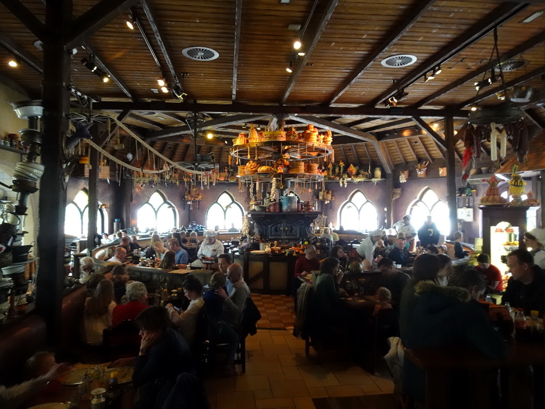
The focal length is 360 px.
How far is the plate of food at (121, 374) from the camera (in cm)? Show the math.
Endpoints: (102, 376), (132, 374)
Real size ~ 24.6 cm
Size in pixels = sqrt((132 - 102)**2 + (376 - 374)**2) = 30 px
Distance = focal length * real size / size in pixels = 360 * 24.6 / 30 = 295.2 cm
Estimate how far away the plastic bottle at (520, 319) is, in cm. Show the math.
Endpoints: (519, 309), (519, 330)
Real size ~ 18.5 cm
Size in pixels = 330 - 309 = 21 px
Distance = focal length * real size / size in pixels = 360 * 18.5 / 21 = 317.1 cm
